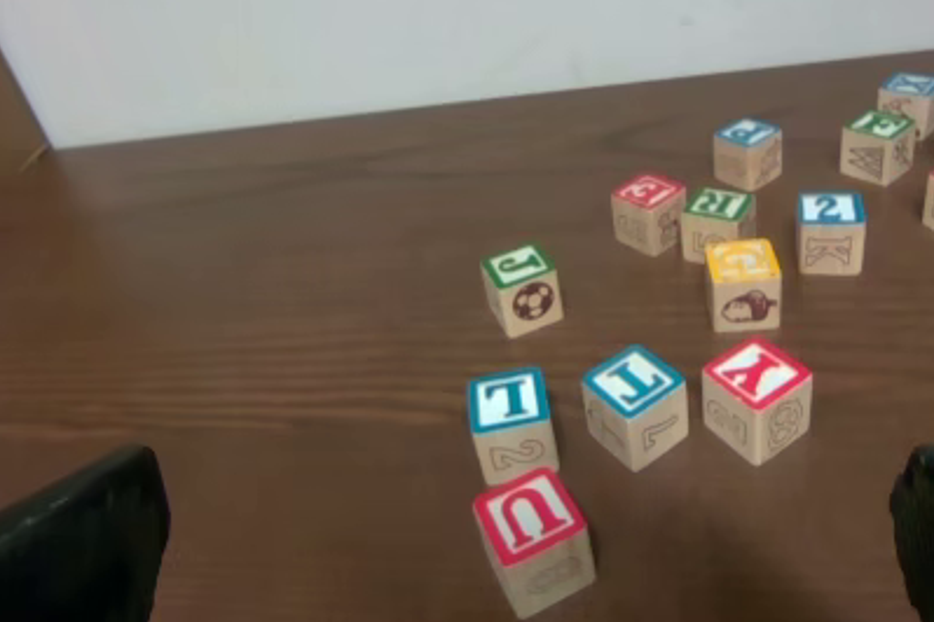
[request] Aligning with the red-edged block at x=534, y=534. Lateral correction? Vertical correction (cm)? Reply in plain English.
[reply] The offset is 0.4 cm right and 12.5 cm down.
[request] How far must you still advance to be level with the green-edged block at x=520, y=265 (cm)? Reply in plain English.
[reply] About 25.2 cm along the axis.
[request] Estimate how much forward motion is left before the fingertips come level with the red-edged block at x=534, y=534. Answer in cm. Reply in plain English.
[reply] Around 10.4 cm forward.
